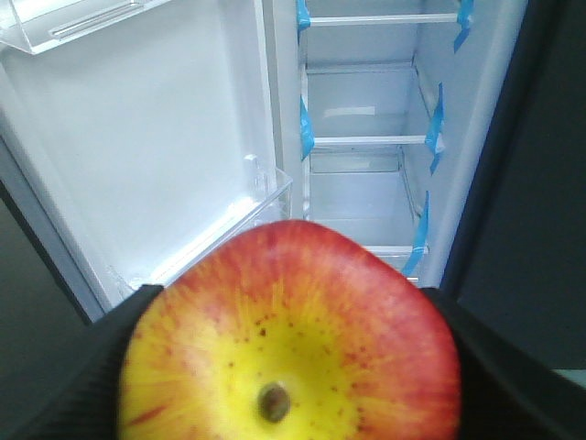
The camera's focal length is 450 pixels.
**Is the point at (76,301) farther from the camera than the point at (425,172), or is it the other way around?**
the point at (425,172)

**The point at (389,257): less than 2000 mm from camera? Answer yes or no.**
yes

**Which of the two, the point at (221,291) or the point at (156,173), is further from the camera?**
the point at (156,173)

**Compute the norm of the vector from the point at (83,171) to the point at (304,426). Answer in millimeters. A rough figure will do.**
446 mm

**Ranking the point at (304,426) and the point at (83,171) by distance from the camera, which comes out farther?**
the point at (83,171)

